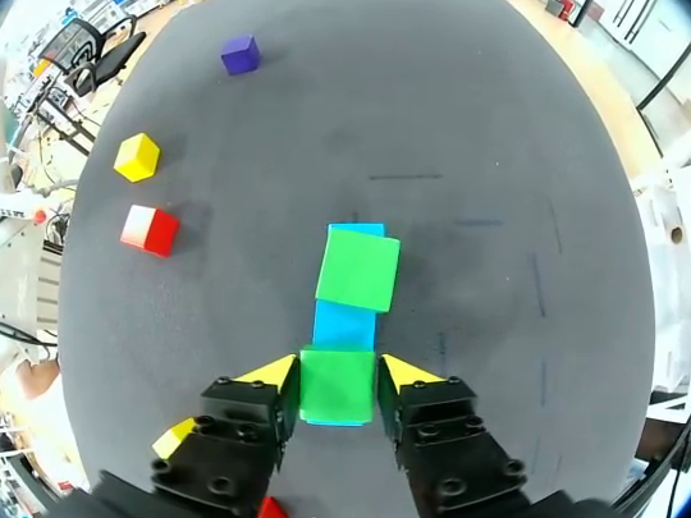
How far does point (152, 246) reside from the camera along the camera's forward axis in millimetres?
154

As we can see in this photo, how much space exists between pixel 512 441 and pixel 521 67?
37.9 cm

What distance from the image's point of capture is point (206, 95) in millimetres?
210

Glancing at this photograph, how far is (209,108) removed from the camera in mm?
204

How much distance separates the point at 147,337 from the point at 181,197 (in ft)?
0.369

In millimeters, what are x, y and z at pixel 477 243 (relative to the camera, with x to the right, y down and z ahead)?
(88, -10, 166)

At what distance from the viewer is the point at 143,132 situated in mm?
206

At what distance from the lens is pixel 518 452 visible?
0.129 meters

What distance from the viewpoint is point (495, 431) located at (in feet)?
0.446

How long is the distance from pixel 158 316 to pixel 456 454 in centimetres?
20.2

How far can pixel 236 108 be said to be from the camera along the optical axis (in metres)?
0.202

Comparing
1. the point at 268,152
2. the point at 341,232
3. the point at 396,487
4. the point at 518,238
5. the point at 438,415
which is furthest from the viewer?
the point at 268,152

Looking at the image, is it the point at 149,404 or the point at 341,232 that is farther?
the point at 149,404

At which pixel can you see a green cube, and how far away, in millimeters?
(337,389), 92 millimeters

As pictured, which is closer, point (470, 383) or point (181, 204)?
point (470, 383)

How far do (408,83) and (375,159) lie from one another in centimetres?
9.4

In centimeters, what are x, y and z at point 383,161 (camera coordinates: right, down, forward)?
(2.6, -6.9, 18.2)

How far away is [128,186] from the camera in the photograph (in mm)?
191
